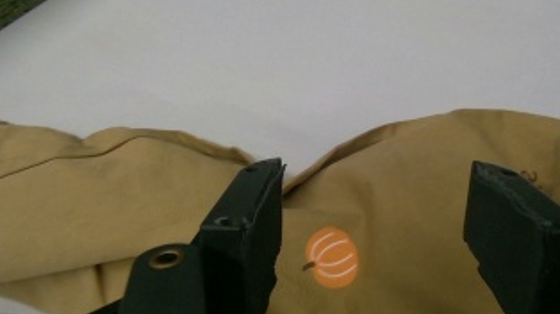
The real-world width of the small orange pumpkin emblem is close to 23 millimetres.
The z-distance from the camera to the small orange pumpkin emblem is 174 millimetres.
